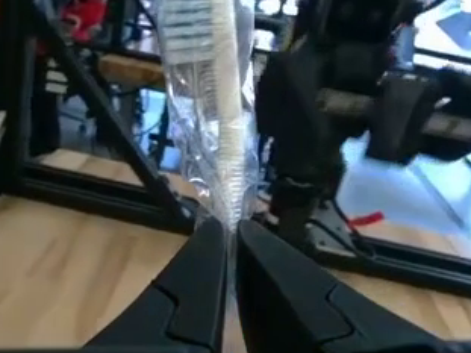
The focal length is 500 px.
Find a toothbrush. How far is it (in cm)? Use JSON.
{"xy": [199, 29], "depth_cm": 12.0}
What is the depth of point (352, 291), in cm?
7.3
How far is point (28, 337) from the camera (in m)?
0.399
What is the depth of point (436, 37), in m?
4.064
